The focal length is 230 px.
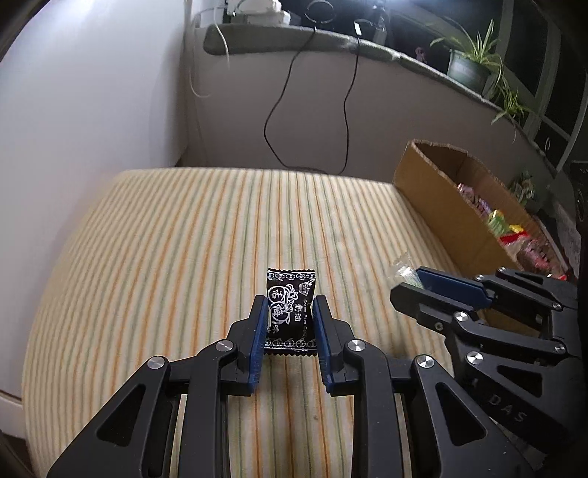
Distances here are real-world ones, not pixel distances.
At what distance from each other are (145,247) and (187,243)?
38 millimetres

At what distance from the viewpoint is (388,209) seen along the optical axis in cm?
23.5

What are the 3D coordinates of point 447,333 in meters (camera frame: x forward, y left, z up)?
(0.086, -0.075, -0.046)

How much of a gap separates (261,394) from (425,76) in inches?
25.89

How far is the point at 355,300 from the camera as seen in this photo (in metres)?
0.157

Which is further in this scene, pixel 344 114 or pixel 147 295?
pixel 344 114

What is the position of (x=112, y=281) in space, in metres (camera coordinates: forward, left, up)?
(0.132, 0.139, -0.032)

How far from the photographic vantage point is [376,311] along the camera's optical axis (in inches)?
6.01

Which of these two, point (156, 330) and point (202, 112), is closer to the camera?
point (156, 330)

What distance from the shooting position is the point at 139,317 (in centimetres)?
12.1

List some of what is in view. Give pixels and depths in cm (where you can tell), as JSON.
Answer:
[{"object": "clear wrapper", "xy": [403, 268]}, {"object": "striped cloth", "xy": [176, 234], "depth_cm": 17.2}, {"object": "black plum candy packet", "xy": [291, 307], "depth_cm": 11.6}, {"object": "box", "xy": [443, 205], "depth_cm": 19.7}]

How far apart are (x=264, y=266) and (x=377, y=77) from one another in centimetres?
50.5

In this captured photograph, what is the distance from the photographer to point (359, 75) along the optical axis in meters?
0.403

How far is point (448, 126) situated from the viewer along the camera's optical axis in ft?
1.578

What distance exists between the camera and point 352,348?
0.250ft

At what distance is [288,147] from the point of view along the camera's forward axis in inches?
20.91

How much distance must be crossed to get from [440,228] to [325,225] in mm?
130

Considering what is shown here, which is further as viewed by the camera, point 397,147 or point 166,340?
point 397,147
